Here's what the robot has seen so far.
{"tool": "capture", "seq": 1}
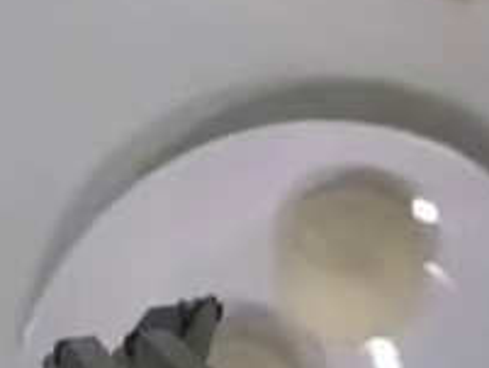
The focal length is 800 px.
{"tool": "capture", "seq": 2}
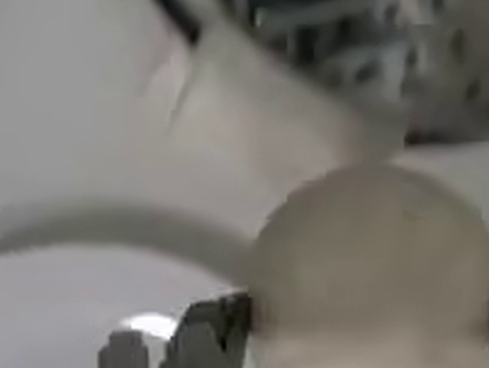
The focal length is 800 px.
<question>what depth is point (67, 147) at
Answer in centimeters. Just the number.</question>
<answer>47.0</answer>
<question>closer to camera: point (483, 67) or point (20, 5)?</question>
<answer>point (483, 67)</answer>
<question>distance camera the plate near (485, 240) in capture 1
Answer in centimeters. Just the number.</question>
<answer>42.2</answer>
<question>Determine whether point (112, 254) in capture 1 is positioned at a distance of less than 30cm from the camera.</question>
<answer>No</answer>
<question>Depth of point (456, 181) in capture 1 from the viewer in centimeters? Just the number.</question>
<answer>41.2</answer>
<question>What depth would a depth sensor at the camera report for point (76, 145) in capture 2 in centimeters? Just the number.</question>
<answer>47.2</answer>
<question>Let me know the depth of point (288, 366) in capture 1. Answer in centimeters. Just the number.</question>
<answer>43.0</answer>
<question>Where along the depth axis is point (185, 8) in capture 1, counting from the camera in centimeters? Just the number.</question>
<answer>42.3</answer>
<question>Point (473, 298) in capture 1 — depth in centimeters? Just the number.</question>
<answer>42.9</answer>
